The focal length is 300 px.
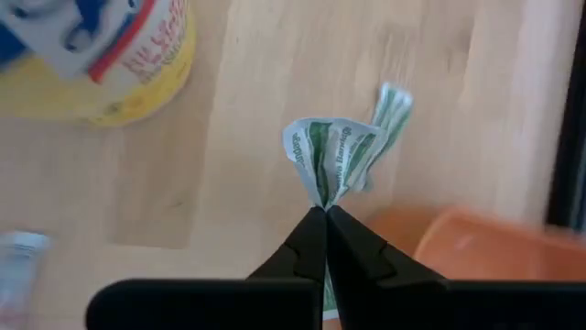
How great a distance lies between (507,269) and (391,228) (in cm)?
12.7

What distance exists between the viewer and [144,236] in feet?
0.59

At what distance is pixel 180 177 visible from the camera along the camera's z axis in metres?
0.18

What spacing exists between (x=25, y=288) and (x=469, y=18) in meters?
0.35

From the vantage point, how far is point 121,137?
0.574ft

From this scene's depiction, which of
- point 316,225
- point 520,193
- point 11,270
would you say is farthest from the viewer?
point 520,193

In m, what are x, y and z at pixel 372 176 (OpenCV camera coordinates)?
(0.057, 0.007, 0.217)

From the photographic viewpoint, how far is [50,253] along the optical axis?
0.17 m

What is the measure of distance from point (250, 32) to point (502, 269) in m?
0.27

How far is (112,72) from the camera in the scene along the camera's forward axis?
0.312 feet

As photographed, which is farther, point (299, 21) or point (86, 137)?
point (299, 21)

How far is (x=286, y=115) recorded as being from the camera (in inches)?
7.87

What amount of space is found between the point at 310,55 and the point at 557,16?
0.23 metres

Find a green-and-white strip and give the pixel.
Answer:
[334, 160]

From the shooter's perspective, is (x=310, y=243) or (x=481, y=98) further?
(x=481, y=98)

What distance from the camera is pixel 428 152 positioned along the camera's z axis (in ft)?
0.75

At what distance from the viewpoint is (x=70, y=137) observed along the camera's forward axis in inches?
6.63

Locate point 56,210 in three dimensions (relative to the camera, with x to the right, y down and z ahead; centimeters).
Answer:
(-13.6, 2.5, 16.8)
